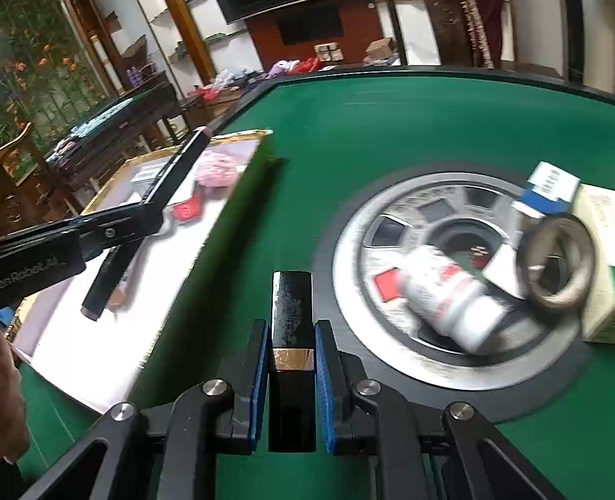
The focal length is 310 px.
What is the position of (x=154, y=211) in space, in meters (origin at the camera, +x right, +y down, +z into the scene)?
(-0.091, -0.023, 0.168)

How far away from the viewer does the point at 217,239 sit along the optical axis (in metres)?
0.24

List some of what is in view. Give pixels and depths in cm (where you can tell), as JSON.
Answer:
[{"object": "white pill bottle", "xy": [450, 305], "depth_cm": 14.5}, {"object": "tray", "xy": [115, 180], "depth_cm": 36.5}, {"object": "tape roll", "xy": [557, 262]}, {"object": "black lipstick", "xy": [291, 325], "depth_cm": 11.7}, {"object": "marker", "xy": [177, 173], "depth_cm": 18.4}, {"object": "blue-white box", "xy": [547, 190], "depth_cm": 16.8}]

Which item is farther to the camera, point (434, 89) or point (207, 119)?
point (207, 119)

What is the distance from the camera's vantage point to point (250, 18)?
6.370ft

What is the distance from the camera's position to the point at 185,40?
2.20 metres

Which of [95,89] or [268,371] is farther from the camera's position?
[95,89]

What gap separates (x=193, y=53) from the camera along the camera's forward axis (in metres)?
2.30

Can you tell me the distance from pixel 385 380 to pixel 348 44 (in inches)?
92.46

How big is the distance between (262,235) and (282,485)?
0.663ft

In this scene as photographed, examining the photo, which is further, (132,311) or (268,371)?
(132,311)

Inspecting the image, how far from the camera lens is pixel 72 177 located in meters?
1.18

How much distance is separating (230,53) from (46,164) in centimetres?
216.0

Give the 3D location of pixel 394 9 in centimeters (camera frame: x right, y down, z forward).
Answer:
(30.4, -80.1, 76.8)

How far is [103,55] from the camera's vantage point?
2235mm

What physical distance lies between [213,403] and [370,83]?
543 mm

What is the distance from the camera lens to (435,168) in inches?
10.70

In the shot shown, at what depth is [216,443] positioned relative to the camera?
6.5cm
